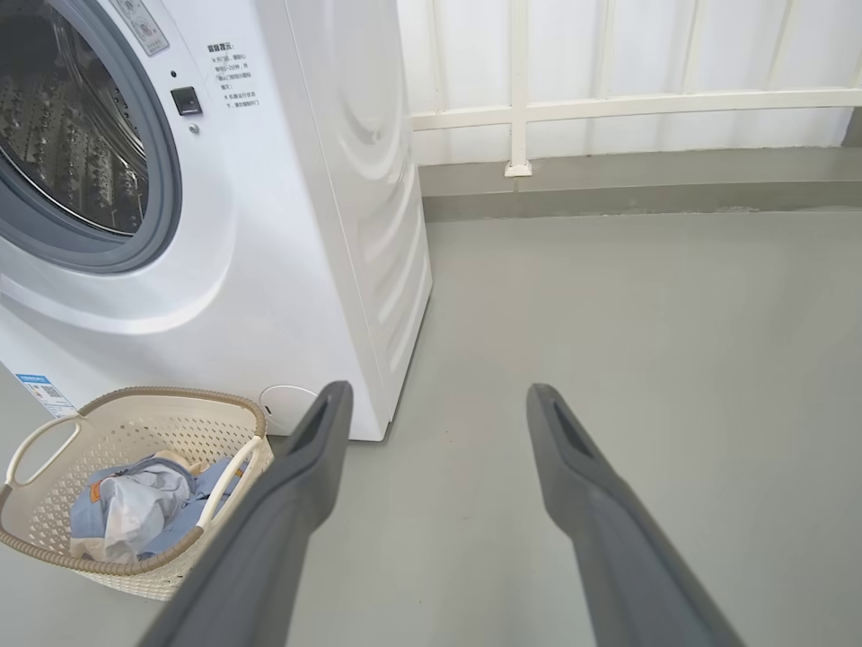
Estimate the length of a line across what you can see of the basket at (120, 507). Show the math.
Actual span ≈ 23.7 cm
Opposite edges: (90, 578), (173, 388)
Span in the image = sqrt((173 - 90)^2 + (578 - 388)^2) = 207 px
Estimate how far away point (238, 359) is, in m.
0.543
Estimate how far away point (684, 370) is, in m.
0.649
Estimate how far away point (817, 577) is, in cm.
41.2
